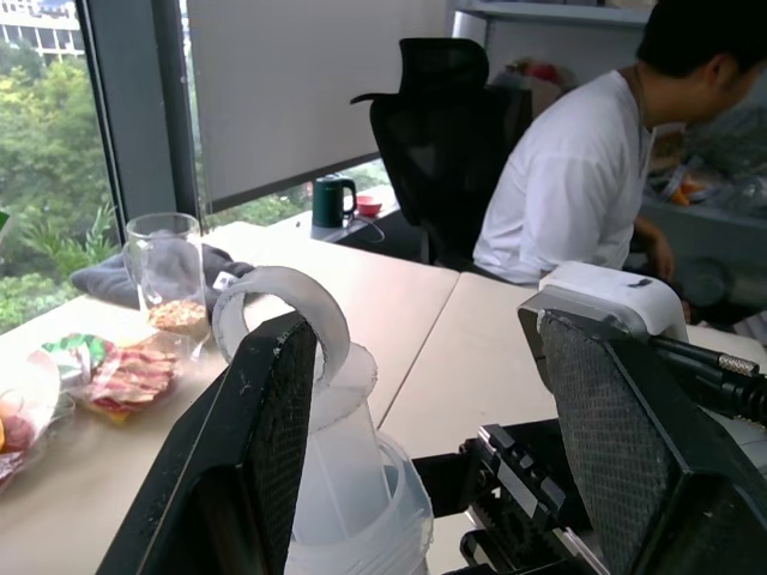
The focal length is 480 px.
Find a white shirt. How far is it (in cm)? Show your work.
Position in the image: (566, 203)
Edge pixels: (544, 271), (610, 73)
Apparent size = sqrt((610 - 544)^2 + (271 - 73)^2) = 209 px
Physical size: about 39.2 cm
Depth = focal length * physical size / apparent size = 480 * 39.2 / 209 = 90.0 cm
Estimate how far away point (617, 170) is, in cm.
84.2
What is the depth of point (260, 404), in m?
0.07
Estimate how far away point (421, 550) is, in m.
0.13
